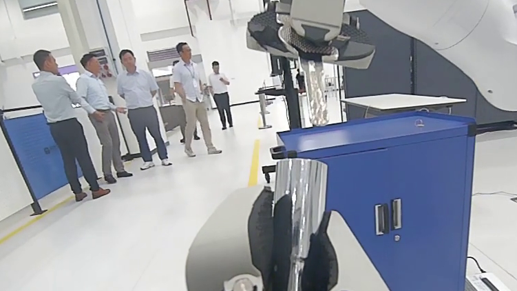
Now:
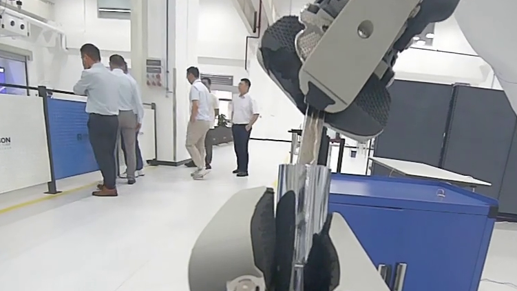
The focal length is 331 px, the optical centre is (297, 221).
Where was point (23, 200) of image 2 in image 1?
[14, 227]
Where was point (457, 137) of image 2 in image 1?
[424, 57]
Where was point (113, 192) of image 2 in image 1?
[101, 192]
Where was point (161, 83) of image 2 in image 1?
[111, 74]
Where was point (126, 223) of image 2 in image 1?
[121, 224]
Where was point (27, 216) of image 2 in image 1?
[22, 242]
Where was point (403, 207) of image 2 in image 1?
[386, 147]
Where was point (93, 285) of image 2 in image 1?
[110, 290]
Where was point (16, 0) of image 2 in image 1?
out of view
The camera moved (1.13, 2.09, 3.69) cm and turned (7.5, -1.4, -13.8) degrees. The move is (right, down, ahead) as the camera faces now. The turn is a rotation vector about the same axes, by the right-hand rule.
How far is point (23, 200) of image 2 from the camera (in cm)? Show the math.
Same point in image 1: (14, 227)
Lens distortion: too large to triangulate
Estimated depth: about 343.1 cm
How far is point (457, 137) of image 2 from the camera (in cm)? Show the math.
Same point in image 1: (424, 57)
Lens distortion: small
Corrected for the turn = (424, 57) rotated by (-7.5, 1.4, 13.8) degrees = (456, 140)
Disparity in y = 140 - 137 = 3 px, too small to triangulate
Estimated depth: about 381.0 cm
